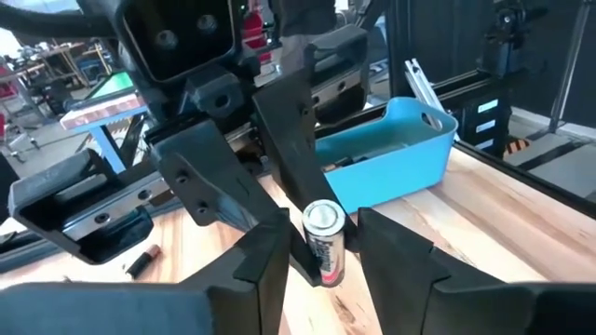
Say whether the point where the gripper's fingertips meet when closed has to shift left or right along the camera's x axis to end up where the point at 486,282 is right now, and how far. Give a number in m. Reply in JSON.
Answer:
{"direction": "right", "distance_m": 0.026}

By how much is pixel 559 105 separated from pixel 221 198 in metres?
2.42

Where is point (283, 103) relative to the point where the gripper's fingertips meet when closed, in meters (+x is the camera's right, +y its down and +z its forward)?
(-0.018, -0.050, 0.029)

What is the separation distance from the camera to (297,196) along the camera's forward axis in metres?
0.13

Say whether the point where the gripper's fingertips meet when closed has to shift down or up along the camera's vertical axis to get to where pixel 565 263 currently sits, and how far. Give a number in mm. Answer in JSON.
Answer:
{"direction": "down", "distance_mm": 64}

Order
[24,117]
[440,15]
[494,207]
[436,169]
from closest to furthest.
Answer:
[494,207] → [436,169] → [440,15] → [24,117]

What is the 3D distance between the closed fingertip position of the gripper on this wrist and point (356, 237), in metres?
0.01

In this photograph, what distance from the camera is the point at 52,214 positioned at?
126 millimetres

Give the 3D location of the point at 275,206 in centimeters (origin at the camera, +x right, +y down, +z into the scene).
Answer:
(-1.0, 1.4, 11.9)

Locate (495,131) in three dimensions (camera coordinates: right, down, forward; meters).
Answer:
(0.401, -0.079, 0.613)

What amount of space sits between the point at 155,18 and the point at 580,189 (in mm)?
1924

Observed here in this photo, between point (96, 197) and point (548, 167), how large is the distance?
2.04 metres

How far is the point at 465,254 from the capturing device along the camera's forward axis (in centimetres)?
29.6

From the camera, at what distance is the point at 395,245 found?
0.08 m

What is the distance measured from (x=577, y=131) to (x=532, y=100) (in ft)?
1.14

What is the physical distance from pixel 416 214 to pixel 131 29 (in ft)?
1.09

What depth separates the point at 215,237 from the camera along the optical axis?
0.40 m

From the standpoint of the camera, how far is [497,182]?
0.37m

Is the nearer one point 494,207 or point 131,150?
point 494,207

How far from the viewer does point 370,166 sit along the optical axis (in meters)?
0.34

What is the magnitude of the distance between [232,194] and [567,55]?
233.5cm

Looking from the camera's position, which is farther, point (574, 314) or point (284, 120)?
point (284, 120)

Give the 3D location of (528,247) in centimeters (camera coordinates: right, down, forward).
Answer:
(21.9, 7.5, 28.6)

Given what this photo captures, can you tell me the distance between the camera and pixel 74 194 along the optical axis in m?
0.13

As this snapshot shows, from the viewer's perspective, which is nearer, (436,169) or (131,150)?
(436,169)

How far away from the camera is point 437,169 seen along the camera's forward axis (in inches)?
14.69

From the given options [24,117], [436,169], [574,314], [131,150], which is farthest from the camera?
[24,117]
